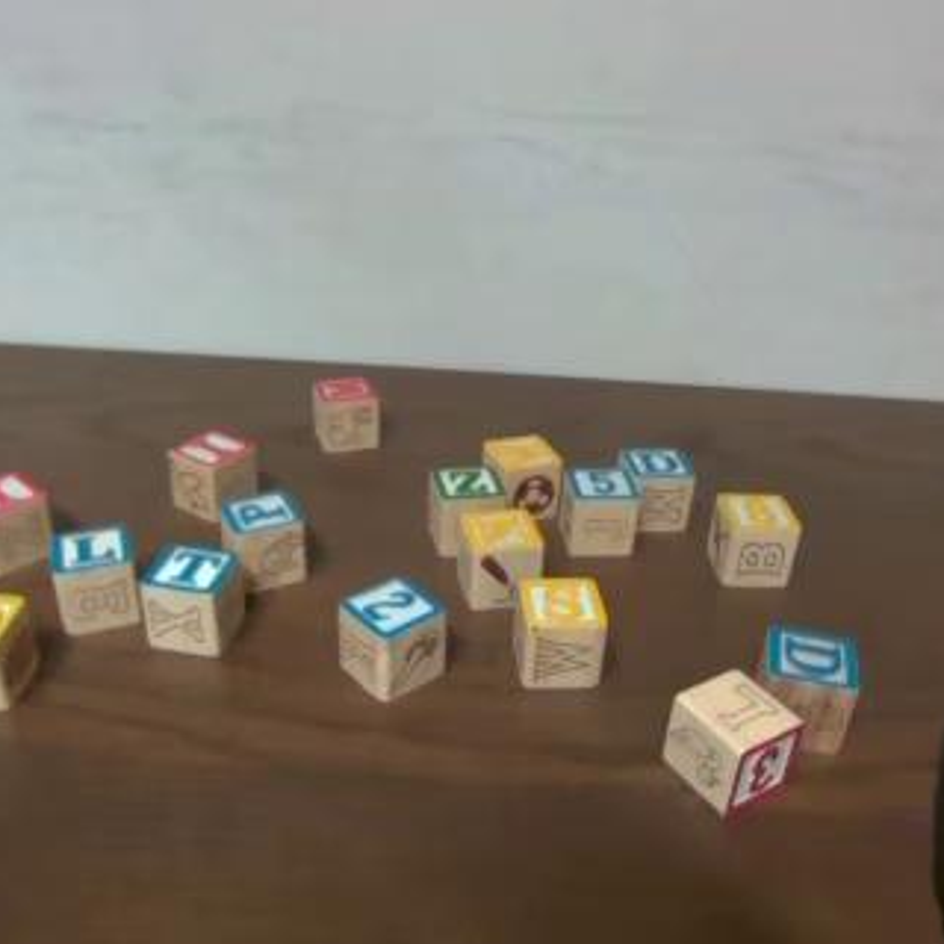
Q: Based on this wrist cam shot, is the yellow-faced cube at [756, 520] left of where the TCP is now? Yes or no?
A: No.
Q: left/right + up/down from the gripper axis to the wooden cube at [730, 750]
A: You'd move 8.7 cm right and 11.7 cm down.
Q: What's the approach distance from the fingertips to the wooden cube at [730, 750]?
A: The wooden cube at [730, 750] is 17.3 cm ahead.
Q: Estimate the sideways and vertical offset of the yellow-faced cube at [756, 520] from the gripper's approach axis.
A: Shift 12.9 cm right and 9.5 cm down.
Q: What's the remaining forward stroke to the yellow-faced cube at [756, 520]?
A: That'd be 30.1 cm.
